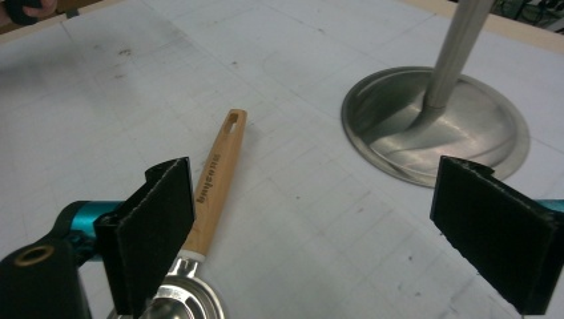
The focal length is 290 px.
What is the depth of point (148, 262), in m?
0.069
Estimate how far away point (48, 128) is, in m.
0.286
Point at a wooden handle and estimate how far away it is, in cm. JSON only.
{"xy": [212, 189], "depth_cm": 19.6}
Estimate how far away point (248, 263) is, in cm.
18.2
